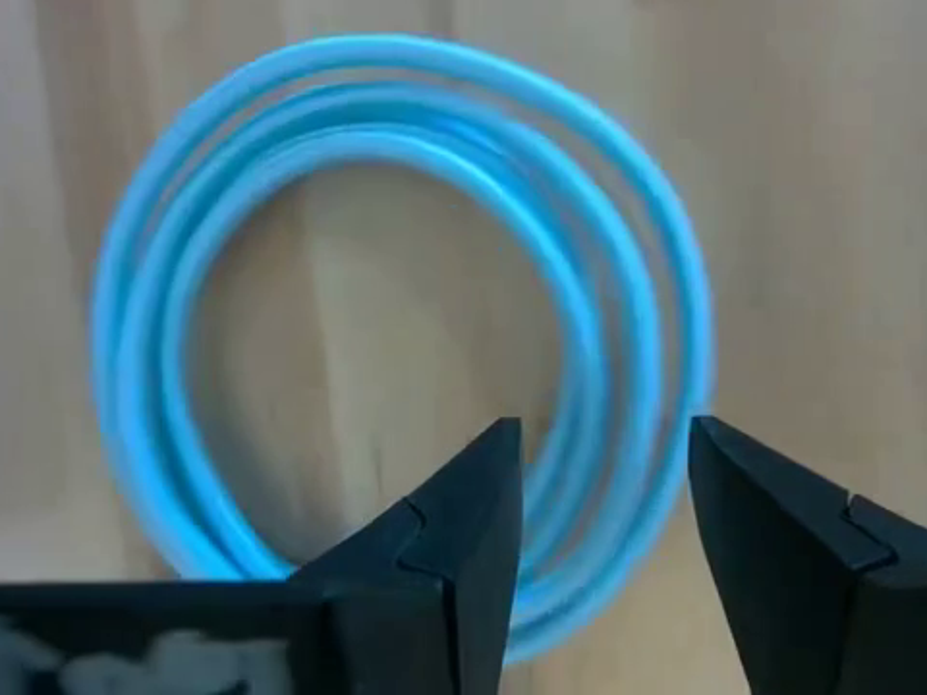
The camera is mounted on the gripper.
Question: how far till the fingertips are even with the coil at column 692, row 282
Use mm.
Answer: approx. 42 millimetres

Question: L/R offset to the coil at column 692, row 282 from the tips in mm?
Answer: right 19 millimetres

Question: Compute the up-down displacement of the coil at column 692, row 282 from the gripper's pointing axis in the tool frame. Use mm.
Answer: up 19 millimetres

